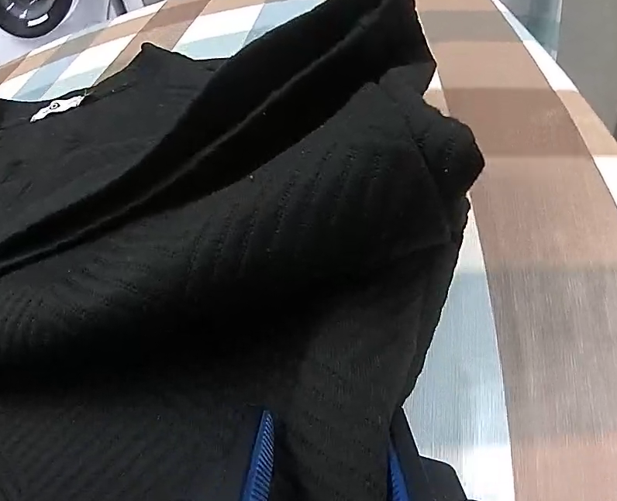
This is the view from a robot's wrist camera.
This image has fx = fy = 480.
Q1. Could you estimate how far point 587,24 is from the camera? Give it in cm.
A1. Approximately 71.8 cm.

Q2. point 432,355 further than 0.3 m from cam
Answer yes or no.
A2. No.

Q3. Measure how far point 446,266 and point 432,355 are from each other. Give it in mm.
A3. Approximately 39 mm.

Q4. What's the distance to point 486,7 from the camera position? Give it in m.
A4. Approximately 0.373 m.

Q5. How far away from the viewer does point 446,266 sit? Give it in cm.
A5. Approximately 13.7 cm.

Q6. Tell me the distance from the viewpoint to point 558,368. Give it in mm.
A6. Approximately 145 mm.

